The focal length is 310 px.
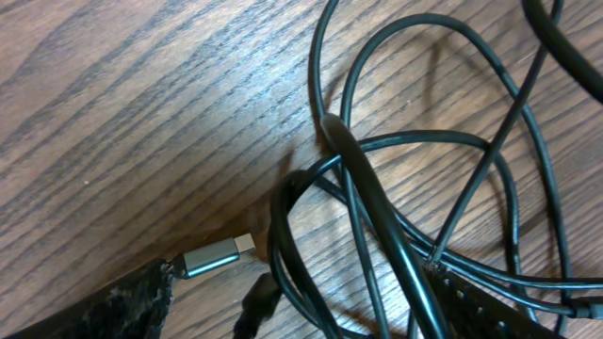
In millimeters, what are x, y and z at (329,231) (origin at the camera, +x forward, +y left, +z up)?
(139, -12, -28)

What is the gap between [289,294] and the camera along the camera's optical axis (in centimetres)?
12.3

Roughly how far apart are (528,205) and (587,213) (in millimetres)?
38

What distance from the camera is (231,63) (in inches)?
5.00

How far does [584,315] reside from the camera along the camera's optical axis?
0.508 ft

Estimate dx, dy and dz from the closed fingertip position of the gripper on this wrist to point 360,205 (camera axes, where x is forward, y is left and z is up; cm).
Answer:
(4.2, -2.7, 1.8)

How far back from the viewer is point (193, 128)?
0.414 feet

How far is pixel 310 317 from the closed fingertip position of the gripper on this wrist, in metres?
0.050

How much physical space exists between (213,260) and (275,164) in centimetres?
4.7

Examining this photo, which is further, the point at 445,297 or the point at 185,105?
the point at 185,105

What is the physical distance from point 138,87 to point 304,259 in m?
0.100

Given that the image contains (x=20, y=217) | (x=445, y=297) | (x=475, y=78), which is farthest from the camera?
(x=475, y=78)

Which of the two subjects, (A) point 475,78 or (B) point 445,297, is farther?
(A) point 475,78

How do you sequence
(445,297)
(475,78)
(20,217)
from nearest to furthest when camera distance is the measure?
(445,297)
(20,217)
(475,78)

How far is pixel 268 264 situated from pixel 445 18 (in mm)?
137

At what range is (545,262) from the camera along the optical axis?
0.161m

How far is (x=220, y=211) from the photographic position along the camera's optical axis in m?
0.130

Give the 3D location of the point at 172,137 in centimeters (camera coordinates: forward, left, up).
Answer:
(12.5, 5.3, 1.3)

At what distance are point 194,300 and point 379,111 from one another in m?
0.116

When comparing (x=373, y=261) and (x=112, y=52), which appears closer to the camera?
(x=112, y=52)

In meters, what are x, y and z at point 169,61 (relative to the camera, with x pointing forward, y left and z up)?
(0.123, 0.054, 0.044)

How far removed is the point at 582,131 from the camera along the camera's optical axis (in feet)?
0.522

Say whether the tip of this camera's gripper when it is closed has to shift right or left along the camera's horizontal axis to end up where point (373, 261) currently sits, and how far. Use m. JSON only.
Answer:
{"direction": "right", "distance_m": 0.034}

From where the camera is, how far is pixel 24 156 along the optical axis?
4.58 inches

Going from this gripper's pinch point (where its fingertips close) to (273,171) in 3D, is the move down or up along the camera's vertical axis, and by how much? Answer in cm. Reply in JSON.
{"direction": "up", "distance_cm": 3.3}

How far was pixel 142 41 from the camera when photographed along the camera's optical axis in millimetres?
121

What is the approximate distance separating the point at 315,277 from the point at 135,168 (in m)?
0.090
